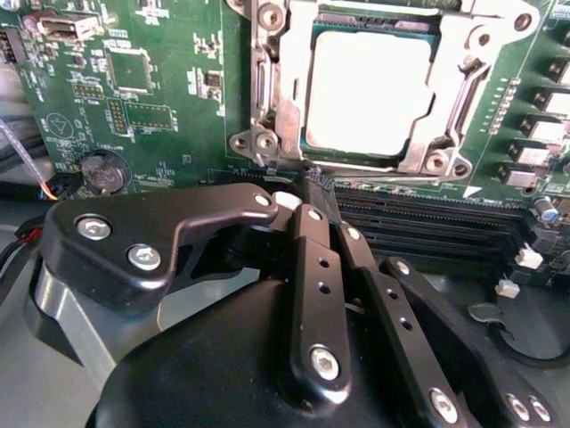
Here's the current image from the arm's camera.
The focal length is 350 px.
the point at 67,117 minus the point at 448,92 depth ... 3.3 centimeters
range to the point at 374,344 ... 8.4 centimeters
lens-to-point at 489,302 distance ... 17.4 centimeters
the point at 49,16 depth from viewpoint ... 11.9 centimeters
depth of the point at 223,28 ... 12.6 centimeters
distance from camera to the point at 413,143 ... 13.6 centimeters
the point at 374,344 to the point at 413,143 dist ... 8.3 centimeters
